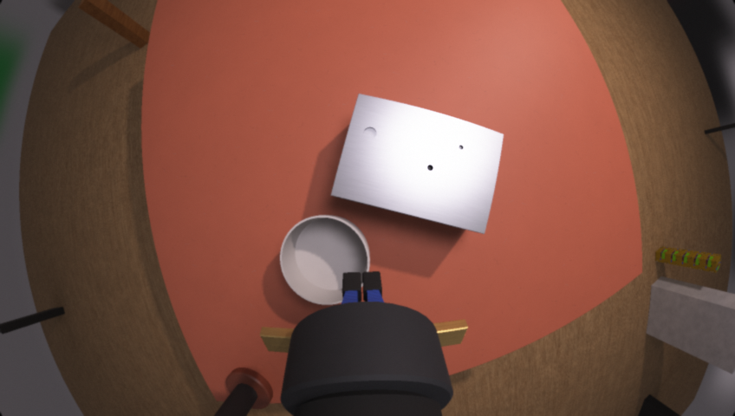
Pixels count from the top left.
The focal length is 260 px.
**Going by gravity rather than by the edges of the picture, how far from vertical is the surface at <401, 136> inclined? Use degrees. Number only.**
90

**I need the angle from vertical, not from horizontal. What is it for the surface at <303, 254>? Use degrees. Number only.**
90

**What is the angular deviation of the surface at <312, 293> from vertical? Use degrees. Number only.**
2

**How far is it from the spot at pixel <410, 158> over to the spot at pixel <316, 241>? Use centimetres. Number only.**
17

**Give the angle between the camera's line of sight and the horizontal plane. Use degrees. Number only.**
88

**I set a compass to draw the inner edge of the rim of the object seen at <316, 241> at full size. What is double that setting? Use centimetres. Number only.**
11

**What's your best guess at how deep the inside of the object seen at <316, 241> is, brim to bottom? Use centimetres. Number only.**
5

